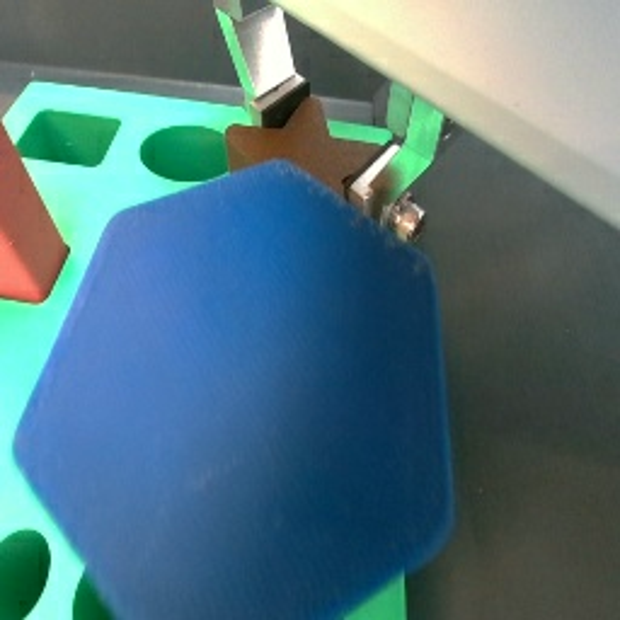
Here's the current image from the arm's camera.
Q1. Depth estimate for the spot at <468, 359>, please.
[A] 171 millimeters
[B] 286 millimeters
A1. A

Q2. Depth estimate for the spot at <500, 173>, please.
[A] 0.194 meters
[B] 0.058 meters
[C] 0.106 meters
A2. A

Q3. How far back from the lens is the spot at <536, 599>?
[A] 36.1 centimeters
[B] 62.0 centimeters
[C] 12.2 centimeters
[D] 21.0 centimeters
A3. C

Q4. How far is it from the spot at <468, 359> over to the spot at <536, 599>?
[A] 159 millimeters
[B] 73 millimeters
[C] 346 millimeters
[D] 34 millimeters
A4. B

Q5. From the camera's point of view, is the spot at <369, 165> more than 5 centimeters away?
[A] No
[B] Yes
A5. B

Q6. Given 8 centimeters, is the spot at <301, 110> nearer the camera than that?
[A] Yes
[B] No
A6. B

